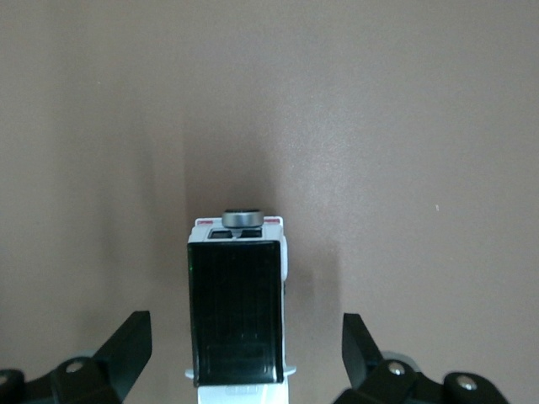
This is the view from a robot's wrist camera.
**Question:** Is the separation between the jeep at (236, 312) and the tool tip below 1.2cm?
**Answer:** Nope

